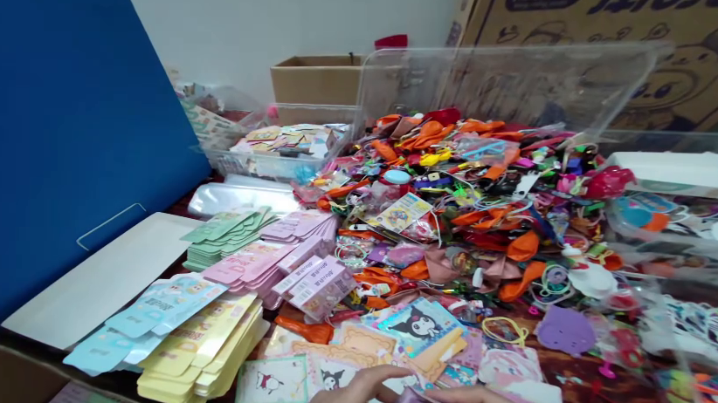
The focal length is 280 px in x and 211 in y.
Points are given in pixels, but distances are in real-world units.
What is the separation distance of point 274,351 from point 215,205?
0.408 metres

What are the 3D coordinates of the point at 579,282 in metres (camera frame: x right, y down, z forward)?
(0.307, 0.158, 0.444)

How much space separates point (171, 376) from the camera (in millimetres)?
223

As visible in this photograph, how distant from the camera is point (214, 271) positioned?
355 millimetres

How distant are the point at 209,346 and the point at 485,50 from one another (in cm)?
83.7

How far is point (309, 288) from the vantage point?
0.338 m

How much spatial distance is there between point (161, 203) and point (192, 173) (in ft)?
0.450

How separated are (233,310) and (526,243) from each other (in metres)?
0.425

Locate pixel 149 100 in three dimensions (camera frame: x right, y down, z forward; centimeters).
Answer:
(-39.1, -25.2, 48.7)

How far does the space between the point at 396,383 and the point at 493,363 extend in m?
0.131

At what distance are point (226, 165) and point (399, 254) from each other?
0.507m

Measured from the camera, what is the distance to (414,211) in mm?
501

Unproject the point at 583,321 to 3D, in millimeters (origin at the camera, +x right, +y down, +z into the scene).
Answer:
(301, 222, 418)

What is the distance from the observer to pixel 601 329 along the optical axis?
41.5 cm

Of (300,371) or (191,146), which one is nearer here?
(300,371)

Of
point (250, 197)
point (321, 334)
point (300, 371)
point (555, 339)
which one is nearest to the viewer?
point (300, 371)

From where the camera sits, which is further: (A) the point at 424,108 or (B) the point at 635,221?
(A) the point at 424,108

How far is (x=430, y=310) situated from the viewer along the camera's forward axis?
383 mm

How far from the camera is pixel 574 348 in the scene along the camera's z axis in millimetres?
389

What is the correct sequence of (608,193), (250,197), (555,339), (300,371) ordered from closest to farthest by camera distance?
(300,371) < (555,339) < (608,193) < (250,197)

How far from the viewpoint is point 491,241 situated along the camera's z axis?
18.57 inches

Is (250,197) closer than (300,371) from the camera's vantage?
No

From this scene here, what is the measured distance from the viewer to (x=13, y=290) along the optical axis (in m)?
0.326
